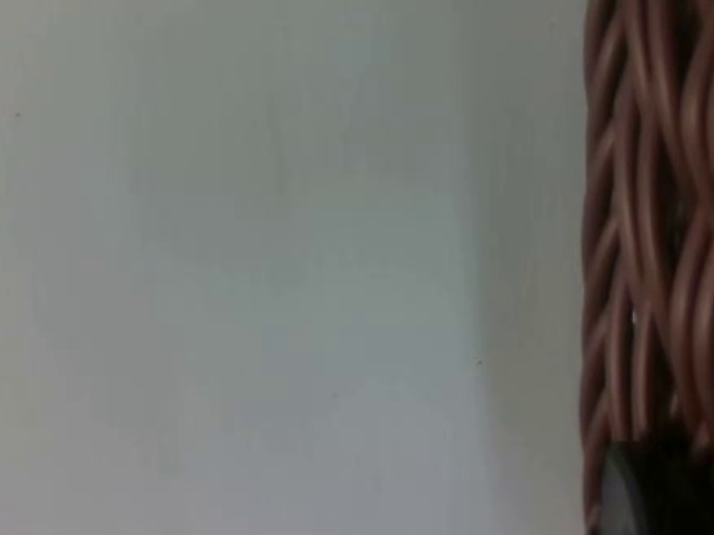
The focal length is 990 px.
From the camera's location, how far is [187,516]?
238mm

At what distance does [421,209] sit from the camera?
25.4cm

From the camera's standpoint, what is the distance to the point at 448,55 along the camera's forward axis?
252 millimetres

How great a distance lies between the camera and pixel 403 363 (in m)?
0.258

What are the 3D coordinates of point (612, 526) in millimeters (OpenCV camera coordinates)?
(30, 31, 122)

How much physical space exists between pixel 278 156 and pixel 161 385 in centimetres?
6.0

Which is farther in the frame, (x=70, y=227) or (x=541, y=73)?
(x=541, y=73)

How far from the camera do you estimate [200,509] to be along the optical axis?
239 mm

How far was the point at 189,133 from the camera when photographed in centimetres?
22.6

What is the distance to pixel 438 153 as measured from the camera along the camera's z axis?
0.254 m

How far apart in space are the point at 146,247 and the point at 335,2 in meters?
0.074

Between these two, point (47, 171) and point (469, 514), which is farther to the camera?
point (469, 514)

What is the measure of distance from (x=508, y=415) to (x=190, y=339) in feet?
0.305

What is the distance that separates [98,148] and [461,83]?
9.4 centimetres

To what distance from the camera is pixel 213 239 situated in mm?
232

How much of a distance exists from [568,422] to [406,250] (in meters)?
0.072

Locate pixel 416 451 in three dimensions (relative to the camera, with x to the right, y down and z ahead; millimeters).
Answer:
(15, 48, 263)

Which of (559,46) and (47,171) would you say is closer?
(47,171)

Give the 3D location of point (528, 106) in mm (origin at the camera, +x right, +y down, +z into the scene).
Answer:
(45, -43, 264)

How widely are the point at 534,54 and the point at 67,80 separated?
0.398 ft

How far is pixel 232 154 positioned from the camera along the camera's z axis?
23.1 cm
